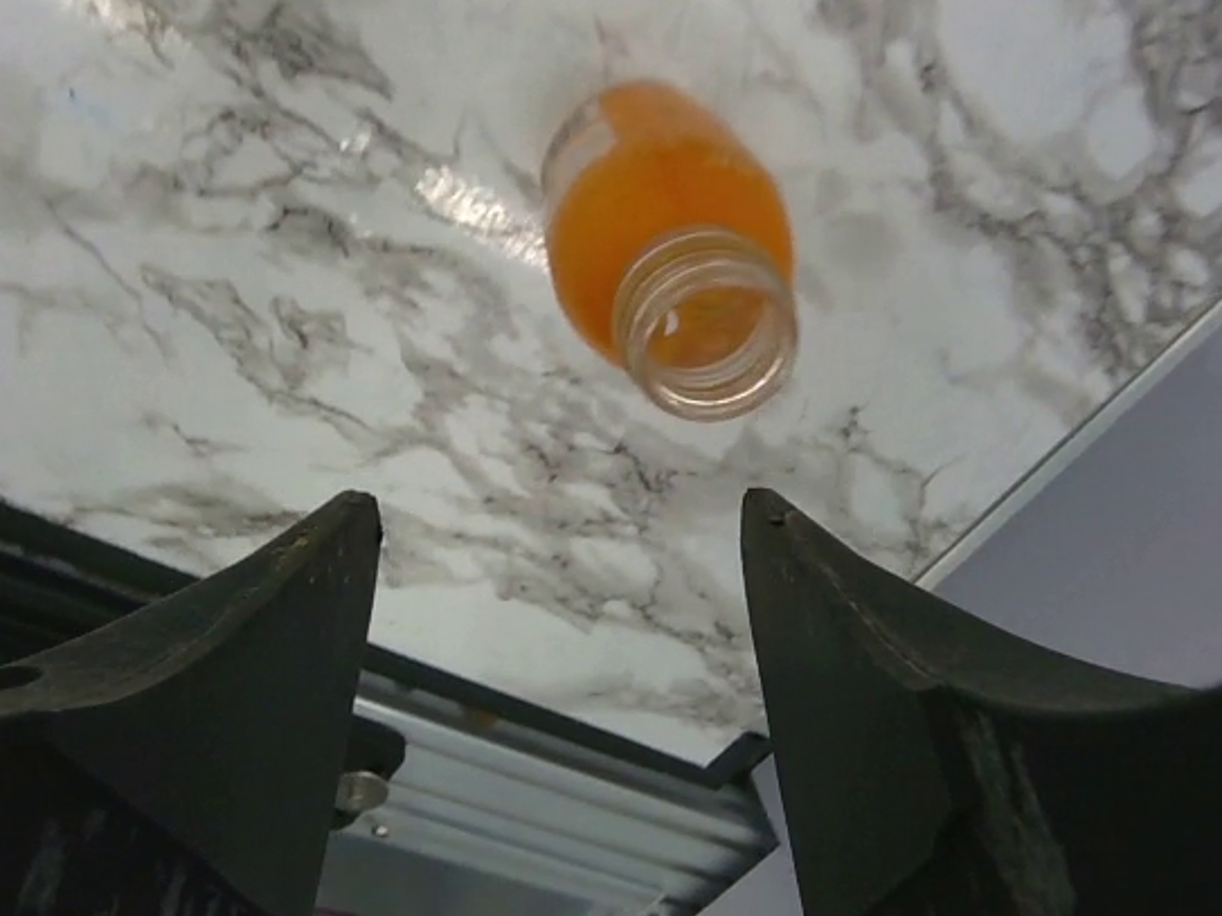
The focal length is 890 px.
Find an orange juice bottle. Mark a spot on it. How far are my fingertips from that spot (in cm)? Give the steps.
Where the fingertips would meet: at (557, 506), depth ≈ 14.9 cm
Orange juice bottle: at (669, 239), depth ≈ 19.3 cm
Forward = object depth - fingertip depth = 19.3 - 14.9 = 4.4 cm
Right of the fingertips ≈ 2.3 cm
Down from the fingertips ≈ -5.2 cm
Straight-line distance = sqrt(forward^2 + right^2 + down^2) = sqrt(4.4^2 + 2.3^2 + (-5.2)^2) = 7.2 cm
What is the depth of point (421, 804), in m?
0.44
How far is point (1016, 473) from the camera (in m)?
0.37
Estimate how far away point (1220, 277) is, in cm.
33.2
